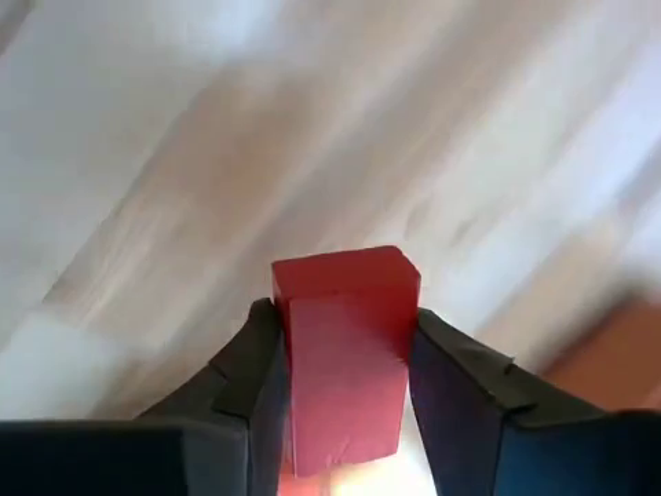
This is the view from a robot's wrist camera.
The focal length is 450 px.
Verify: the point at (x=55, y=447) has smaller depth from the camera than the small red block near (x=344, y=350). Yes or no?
yes
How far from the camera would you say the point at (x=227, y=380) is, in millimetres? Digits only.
68
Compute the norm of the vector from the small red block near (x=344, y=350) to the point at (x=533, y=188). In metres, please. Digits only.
0.143
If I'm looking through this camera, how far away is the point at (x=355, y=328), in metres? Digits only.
0.096
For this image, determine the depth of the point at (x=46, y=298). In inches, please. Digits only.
5.3
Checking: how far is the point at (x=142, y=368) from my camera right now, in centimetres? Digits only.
15.9
